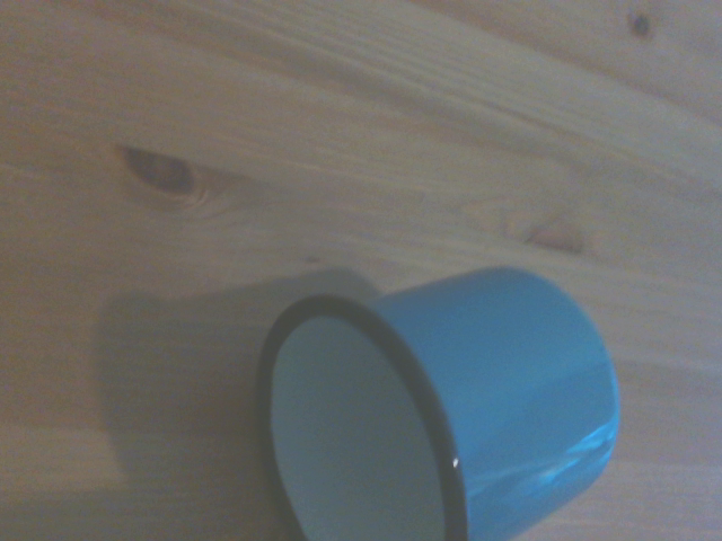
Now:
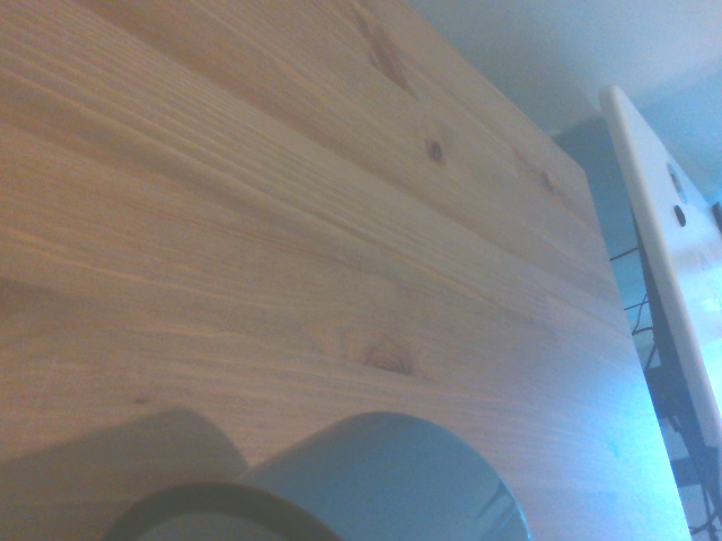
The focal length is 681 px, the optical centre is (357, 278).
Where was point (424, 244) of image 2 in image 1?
[614, 126]
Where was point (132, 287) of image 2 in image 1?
[307, 174]
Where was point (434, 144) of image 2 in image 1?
[640, 18]
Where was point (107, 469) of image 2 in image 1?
[286, 306]
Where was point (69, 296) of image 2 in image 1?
[259, 181]
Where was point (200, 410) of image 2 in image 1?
[360, 270]
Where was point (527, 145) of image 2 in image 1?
out of view
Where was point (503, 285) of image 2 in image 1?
[719, 167]
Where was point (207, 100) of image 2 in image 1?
[379, 10]
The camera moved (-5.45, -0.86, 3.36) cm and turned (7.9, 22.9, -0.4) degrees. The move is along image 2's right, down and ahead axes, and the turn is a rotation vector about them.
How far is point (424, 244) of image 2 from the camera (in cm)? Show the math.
Same point in image 1: (614, 126)
Lens distortion: small
Without the rotation = (614, 126) rotated by (-7.9, -22.9, 0.4) degrees = (329, 231)
Shift in x = 329 - 424 = -95 px
Pixels from centre = 329 - 357 = -28 px
Depth = (focal length · move right - pixels from centre · move ahead) / shift = (681 · (-5.45) - (-28) · 3.36) / (-95) = (-3711.45 - (-94.08)) / (-95) = -3617.37 / (-95) = 38.1 cm
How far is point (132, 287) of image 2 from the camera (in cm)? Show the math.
Same point in image 1: (307, 174)
Lens distortion: small
Without the rotation = (307, 174) rotated by (-7.9, -22.9, 0.4) degrees = (11, 262)
Shift in x = 11 - 132 = -121 px
Pixels from centre = 11 - 357 = -346 px
Depth = (focal length · move right - pixels from centre · move ahead) / shift = (681 · (-5.45) - (-346) · 3.36) / (-121) = (-3711.45 - (-1162.56)) / (-121) = -2548.89 / (-121) = 21.1 cm
